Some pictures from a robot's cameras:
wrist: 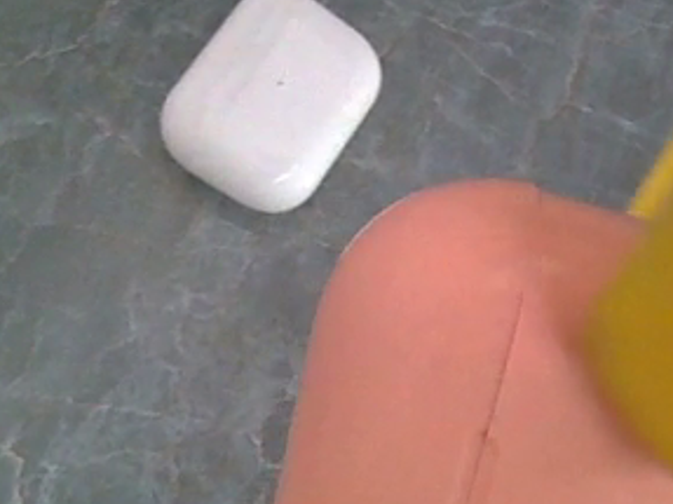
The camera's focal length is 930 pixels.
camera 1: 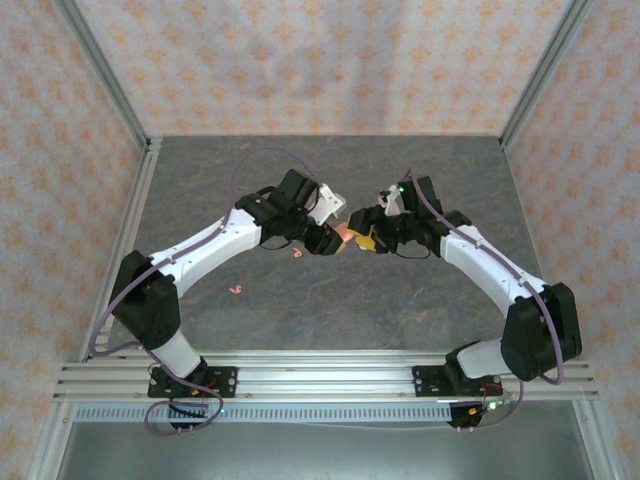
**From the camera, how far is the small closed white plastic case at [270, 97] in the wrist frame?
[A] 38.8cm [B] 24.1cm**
B

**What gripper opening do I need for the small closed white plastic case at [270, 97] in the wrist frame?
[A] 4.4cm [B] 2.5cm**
A

